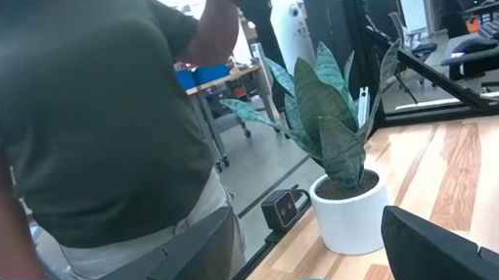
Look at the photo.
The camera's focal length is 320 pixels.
A hand reaching in from which edge of the photo is more likely to knock the white pot at 349,215, right or left?
A: right B: left
-> A: right
Suppose the image were accidentally flipped top-to-bottom. On which side of centre would the white pot at 349,215 then be, left or right?
A: right B: left
-> A: right
